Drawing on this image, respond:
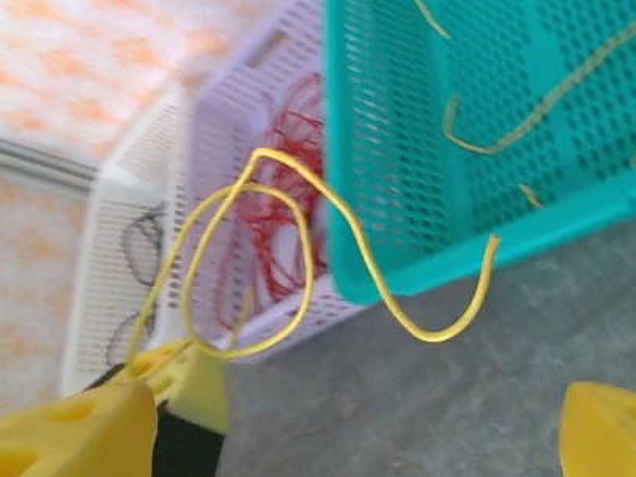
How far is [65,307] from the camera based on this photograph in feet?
2.954

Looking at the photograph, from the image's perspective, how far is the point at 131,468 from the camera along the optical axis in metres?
0.090

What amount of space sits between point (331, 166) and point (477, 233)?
11.9 cm

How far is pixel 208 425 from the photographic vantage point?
0.270 metres

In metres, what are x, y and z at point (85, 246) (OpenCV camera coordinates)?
(-0.312, 0.009, 0.853)

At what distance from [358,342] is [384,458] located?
96mm

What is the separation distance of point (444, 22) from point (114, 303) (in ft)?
1.837

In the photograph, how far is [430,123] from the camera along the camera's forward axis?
1.625ft

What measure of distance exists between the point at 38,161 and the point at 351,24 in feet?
2.012

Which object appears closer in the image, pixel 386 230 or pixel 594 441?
pixel 594 441

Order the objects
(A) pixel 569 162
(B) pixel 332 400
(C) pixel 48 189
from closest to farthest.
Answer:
(A) pixel 569 162 < (B) pixel 332 400 < (C) pixel 48 189

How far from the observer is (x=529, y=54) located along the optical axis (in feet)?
1.466

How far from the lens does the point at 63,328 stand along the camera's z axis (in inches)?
35.02

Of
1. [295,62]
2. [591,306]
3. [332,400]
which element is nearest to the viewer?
[591,306]

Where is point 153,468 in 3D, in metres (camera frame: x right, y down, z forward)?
(-0.064, 0.089, 0.254)

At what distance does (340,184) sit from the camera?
0.426 metres

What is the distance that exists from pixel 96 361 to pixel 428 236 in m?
0.516

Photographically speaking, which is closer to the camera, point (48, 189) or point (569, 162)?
point (569, 162)

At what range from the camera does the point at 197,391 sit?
0.882 feet

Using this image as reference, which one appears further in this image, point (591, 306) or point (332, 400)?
point (332, 400)

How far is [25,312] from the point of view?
0.865 m

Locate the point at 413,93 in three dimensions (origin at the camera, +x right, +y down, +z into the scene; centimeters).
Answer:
(7.9, -12.1, 50.0)

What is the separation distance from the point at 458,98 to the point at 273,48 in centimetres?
26.1
